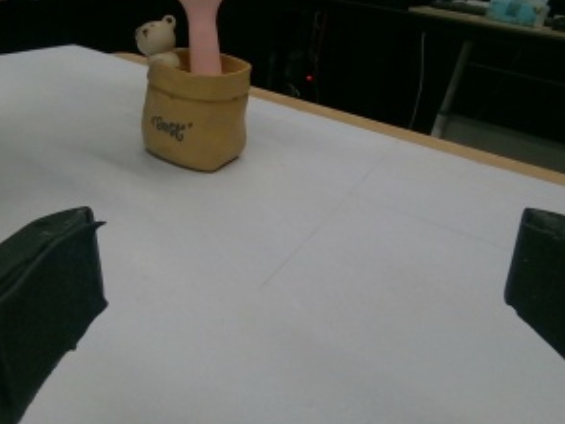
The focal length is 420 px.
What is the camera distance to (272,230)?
0.268 meters

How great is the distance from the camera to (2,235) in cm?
22.9

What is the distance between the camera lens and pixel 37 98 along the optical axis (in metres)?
0.416

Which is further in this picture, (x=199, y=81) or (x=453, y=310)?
(x=199, y=81)

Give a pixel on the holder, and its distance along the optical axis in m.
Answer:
[195,115], 0.297 m

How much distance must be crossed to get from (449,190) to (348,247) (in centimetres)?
13.5

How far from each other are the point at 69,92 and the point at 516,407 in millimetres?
473

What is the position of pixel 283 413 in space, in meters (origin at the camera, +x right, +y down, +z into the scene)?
(0.000, 0.079, 0.162)

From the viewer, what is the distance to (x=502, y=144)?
1.547 metres

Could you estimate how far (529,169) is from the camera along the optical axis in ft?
1.466

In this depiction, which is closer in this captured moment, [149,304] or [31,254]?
[31,254]

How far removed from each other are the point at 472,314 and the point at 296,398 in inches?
4.35

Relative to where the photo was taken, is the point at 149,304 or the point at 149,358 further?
the point at 149,304

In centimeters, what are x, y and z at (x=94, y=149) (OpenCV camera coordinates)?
(-15.4, -5.1, 33.3)

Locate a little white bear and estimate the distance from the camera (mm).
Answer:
[155,37], 285 mm

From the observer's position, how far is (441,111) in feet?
5.160

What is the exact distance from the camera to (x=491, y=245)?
0.923 ft

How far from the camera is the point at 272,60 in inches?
72.17

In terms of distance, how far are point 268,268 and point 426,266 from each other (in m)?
0.097
